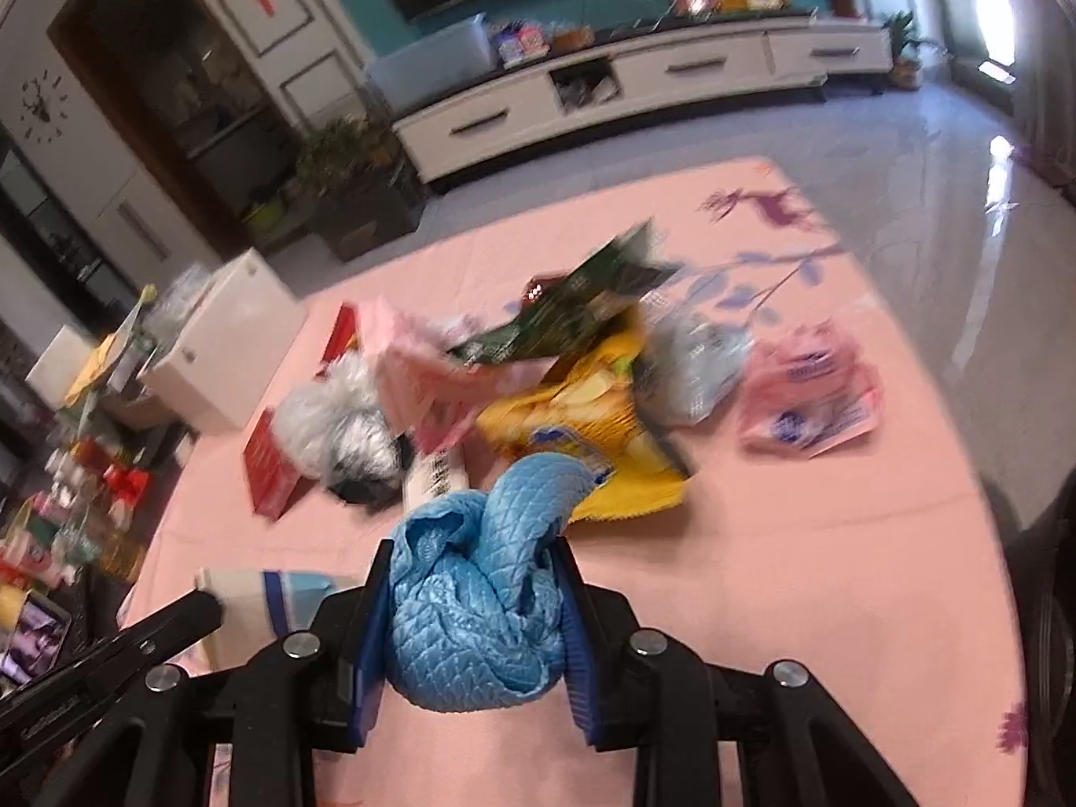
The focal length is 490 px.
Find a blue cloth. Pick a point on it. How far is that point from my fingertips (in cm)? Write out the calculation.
Where the fingertips would meet: at (484, 565), depth ≈ 12.9 cm
Blue cloth: at (474, 592), depth ≈ 9.1 cm
Forward = object depth - fingertip depth = 9.1 - 12.9 = -3.8 cm
Right of the fingertips ≈ -0.2 cm
Down from the fingertips ≈ -0.5 cm
Distance = sqrt(forward^2 + right^2 + down^2) = sqrt((-3.8)^2 + (-0.2)^2 + (-0.5)^2) = 3.8 cm
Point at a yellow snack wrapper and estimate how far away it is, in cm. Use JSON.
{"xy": [583, 414], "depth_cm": 20.3}
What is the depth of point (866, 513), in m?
0.183
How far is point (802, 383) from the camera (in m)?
0.192
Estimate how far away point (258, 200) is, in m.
2.807
